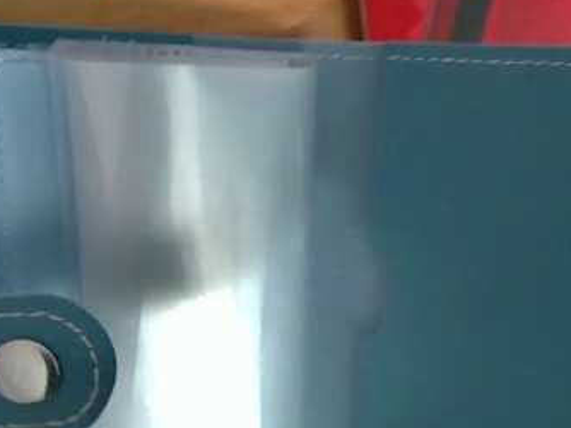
the point at (310, 137) depth from viewpoint (millimeters)	136
the point at (517, 307) distance from viewpoint (millimeters)	122
viewer distance to the point at (176, 261) (millimeters)	119
